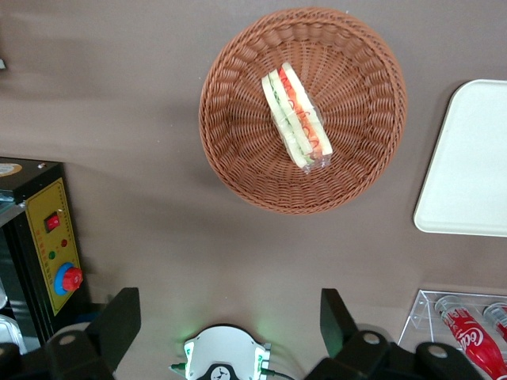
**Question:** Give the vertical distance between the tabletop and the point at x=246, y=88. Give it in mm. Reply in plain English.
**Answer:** Its height is 16 mm.

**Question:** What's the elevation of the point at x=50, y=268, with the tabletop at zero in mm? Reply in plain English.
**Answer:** Its height is 96 mm.

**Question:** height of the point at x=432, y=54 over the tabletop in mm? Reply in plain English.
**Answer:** Its height is 0 mm.

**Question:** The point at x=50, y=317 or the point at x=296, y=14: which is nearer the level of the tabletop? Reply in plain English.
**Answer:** The point at x=296, y=14 is lower.

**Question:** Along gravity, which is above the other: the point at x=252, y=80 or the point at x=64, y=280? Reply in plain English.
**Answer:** It's the point at x=64, y=280.

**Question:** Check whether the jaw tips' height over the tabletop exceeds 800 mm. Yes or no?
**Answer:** No.

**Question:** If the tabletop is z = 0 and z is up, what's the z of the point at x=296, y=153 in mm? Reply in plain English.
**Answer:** Its height is 122 mm.

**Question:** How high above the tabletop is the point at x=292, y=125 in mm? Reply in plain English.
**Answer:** It's 98 mm up.

